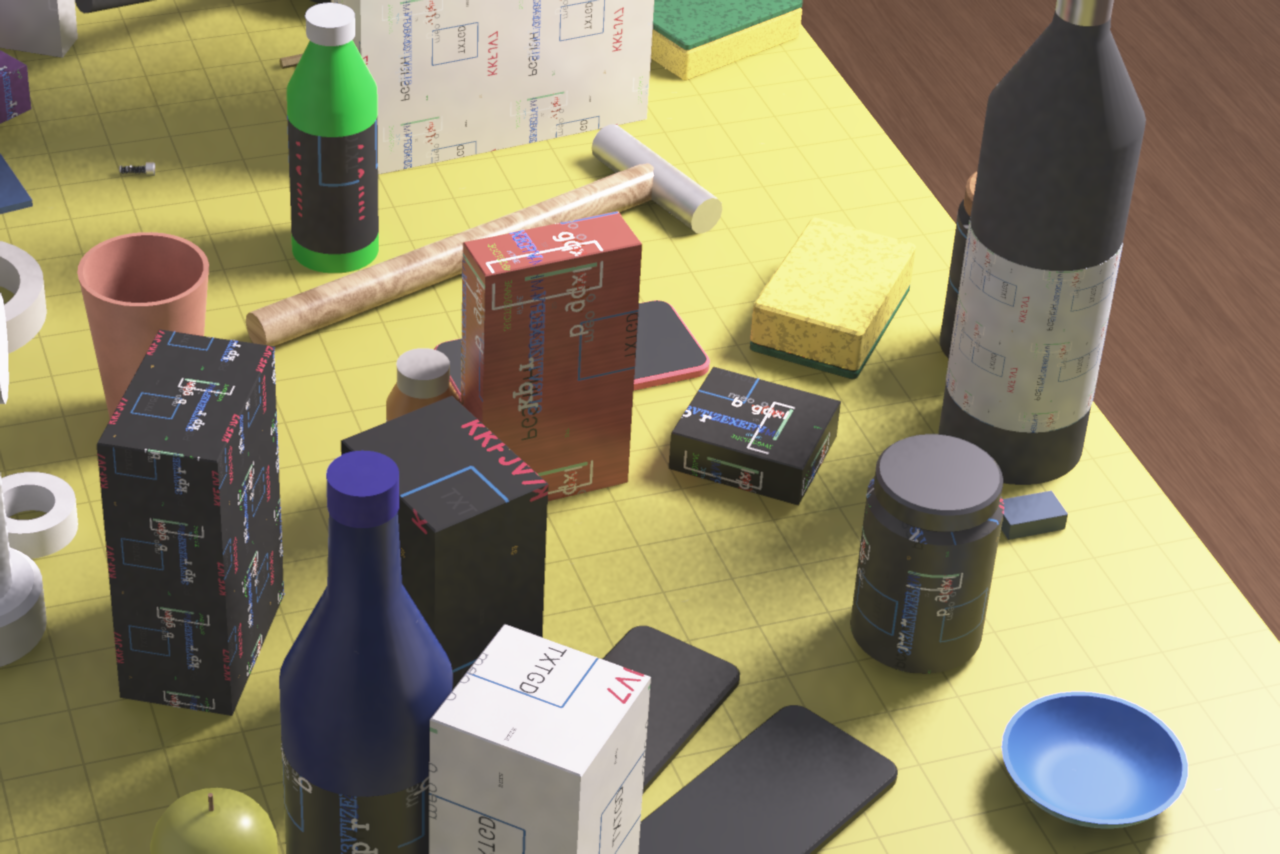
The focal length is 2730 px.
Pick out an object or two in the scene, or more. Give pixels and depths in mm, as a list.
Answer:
- bottle (1044,248): 1522 mm
- box (555,347): 1523 mm

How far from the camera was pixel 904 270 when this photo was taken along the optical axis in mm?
1744

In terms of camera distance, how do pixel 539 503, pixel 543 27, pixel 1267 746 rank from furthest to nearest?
pixel 543 27 > pixel 1267 746 > pixel 539 503

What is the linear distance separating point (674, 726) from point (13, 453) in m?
0.443

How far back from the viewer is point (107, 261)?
1.591 metres

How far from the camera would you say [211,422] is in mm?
1357

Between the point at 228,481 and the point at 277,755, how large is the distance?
156mm

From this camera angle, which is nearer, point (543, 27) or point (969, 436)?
point (969, 436)

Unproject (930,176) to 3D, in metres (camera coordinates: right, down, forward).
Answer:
(0.330, -0.284, 3.099)

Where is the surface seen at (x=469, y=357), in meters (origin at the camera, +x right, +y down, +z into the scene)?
(-0.096, -0.039, 1.530)

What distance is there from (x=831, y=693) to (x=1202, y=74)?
2.006 m

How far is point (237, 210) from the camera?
1815 millimetres

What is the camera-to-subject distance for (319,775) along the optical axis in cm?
119.1

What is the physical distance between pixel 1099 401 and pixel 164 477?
1598mm

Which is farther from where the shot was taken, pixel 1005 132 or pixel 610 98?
pixel 610 98

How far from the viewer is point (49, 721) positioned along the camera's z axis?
1430 mm

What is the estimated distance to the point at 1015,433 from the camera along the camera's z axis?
1.603 meters

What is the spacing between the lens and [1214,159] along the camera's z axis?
315.8cm
